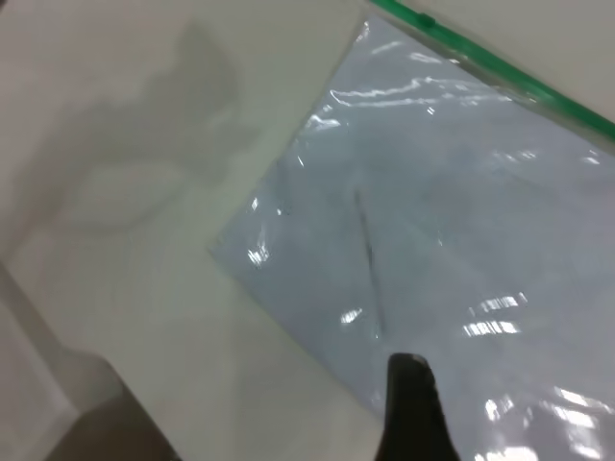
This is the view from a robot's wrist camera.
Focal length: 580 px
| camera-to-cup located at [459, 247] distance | Not found. |
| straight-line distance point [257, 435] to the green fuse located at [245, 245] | Green fuse not found. |
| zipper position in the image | [500, 67] |
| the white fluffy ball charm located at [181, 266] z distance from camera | Not in the image. |
